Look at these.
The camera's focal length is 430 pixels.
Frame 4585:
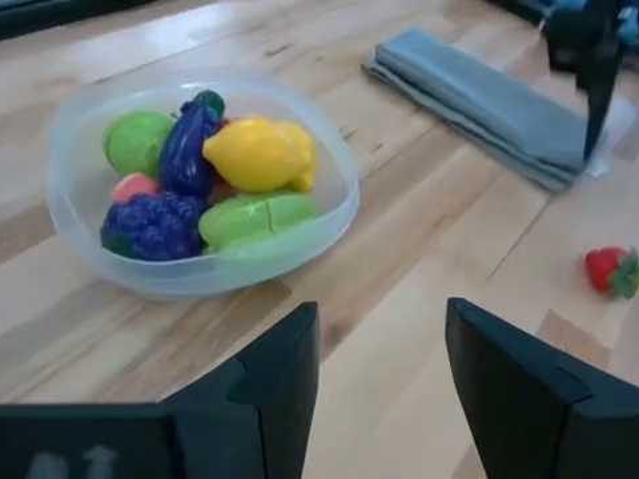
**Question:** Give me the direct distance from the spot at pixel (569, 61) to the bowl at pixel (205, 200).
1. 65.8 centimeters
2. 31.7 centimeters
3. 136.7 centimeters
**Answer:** 2. 31.7 centimeters

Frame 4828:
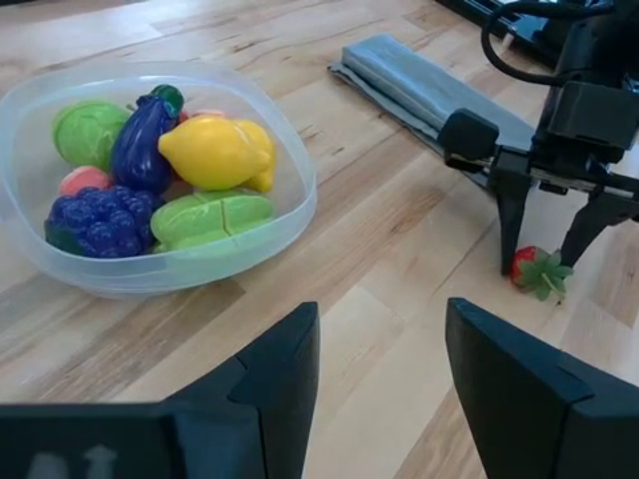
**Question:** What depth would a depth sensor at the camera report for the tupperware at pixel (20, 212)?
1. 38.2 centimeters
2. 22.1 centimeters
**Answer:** 2. 22.1 centimeters

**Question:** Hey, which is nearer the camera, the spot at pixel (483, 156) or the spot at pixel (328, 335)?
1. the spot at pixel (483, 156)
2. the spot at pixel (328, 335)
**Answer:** 2. the spot at pixel (328, 335)

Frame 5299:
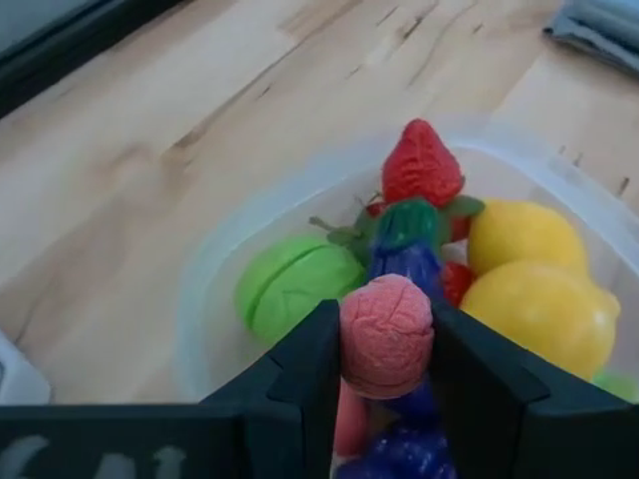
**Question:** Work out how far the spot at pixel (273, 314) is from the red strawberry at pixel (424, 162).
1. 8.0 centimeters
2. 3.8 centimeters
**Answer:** 1. 8.0 centimeters

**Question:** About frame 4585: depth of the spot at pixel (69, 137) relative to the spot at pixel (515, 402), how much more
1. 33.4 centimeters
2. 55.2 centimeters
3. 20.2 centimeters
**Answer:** 3. 20.2 centimeters

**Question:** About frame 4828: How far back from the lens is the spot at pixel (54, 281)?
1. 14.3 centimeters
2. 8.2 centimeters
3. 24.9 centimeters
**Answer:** 3. 24.9 centimeters

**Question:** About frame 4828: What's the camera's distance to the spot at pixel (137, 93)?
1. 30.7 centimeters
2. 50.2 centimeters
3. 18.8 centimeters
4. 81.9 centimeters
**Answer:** 1. 30.7 centimeters

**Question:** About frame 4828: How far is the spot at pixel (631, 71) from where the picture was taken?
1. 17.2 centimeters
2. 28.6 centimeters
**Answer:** 2. 28.6 centimeters

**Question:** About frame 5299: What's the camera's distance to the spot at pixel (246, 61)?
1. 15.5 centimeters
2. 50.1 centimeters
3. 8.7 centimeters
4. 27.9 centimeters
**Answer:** 4. 27.9 centimeters

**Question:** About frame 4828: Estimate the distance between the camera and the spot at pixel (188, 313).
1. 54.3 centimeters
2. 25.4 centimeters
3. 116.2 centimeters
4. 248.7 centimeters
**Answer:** 2. 25.4 centimeters

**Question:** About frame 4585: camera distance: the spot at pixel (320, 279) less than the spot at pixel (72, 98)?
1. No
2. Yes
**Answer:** 2. Yes

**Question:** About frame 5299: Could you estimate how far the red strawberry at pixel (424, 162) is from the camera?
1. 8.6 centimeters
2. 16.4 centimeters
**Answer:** 2. 16.4 centimeters

